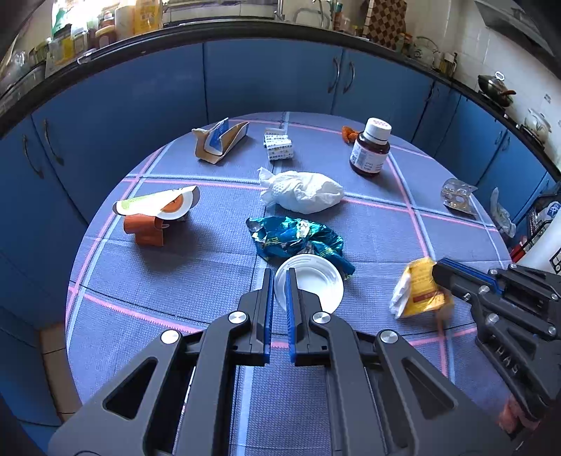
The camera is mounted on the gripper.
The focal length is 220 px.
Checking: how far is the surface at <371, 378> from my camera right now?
2.3 inches
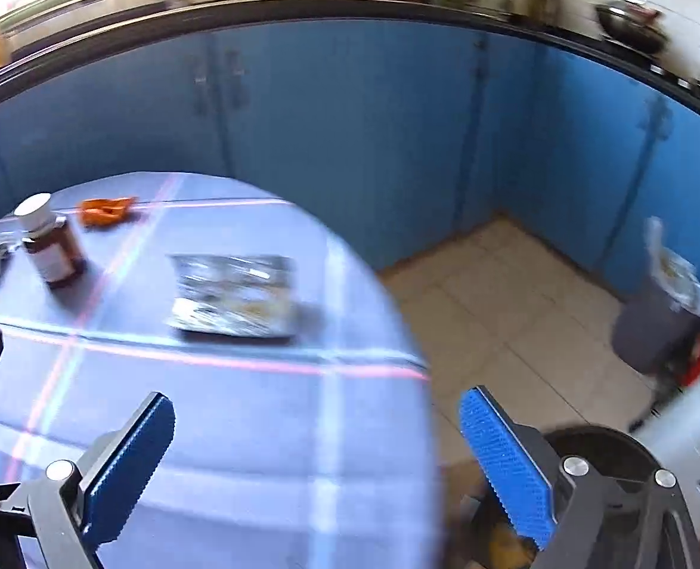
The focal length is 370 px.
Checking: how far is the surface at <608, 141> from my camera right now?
35.5 inches
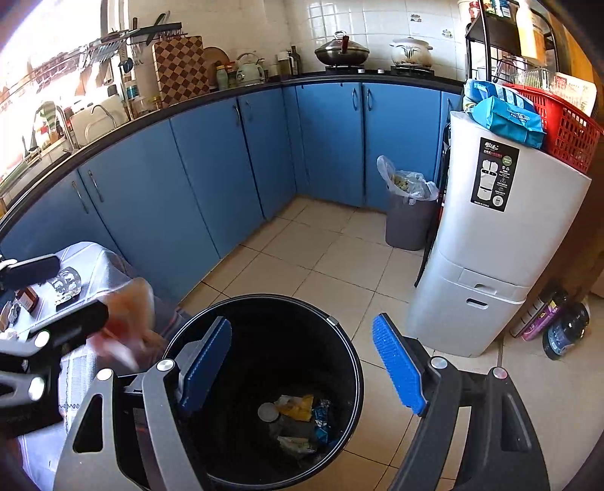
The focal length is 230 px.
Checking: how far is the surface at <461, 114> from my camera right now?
13.7 inches
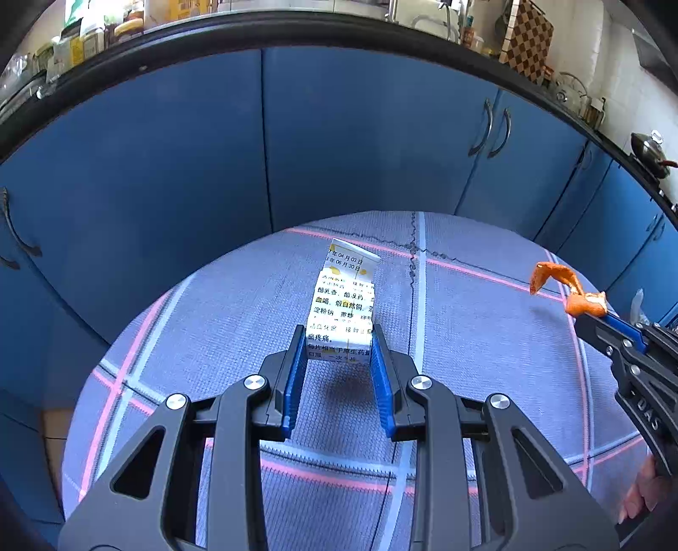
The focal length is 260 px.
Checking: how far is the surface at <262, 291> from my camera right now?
6.6 inches
